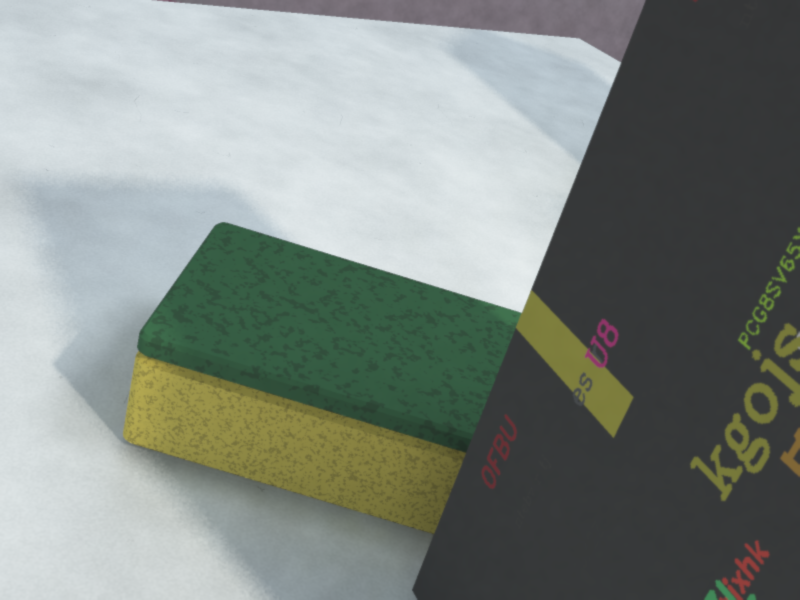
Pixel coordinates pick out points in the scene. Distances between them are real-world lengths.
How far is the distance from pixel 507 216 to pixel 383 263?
0.091m

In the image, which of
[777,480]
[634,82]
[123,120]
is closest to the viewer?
[777,480]

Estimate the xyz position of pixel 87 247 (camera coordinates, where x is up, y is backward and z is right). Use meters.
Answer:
(0.017, -0.321, -0.103)

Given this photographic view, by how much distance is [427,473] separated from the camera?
238 mm

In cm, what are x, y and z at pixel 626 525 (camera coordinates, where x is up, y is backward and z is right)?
(-3.9, -16.8, 3.9)

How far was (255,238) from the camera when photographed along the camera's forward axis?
0.284 metres

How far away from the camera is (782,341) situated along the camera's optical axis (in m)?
0.139

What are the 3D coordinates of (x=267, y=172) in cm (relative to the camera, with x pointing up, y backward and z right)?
(5.3, -40.7, -5.5)

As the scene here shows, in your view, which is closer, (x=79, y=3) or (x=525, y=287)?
(x=525, y=287)

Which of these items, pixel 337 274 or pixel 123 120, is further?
pixel 123 120

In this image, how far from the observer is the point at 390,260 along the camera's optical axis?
0.370 metres

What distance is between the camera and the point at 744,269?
14.5 cm

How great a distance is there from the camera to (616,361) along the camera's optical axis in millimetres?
169

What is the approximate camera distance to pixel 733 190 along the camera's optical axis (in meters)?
0.146

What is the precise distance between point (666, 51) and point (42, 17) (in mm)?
413

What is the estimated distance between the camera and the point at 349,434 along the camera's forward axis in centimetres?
23.6

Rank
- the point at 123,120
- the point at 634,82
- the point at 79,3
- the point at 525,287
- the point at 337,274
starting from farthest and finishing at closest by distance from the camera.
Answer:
1. the point at 79,3
2. the point at 123,120
3. the point at 525,287
4. the point at 337,274
5. the point at 634,82

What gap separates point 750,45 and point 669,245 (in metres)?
0.033

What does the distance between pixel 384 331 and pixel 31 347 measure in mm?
98

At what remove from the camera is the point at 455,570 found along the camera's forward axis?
0.703ft

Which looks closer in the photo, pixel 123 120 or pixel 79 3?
pixel 123 120

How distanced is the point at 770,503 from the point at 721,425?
14mm

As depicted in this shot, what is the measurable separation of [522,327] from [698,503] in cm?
5.2
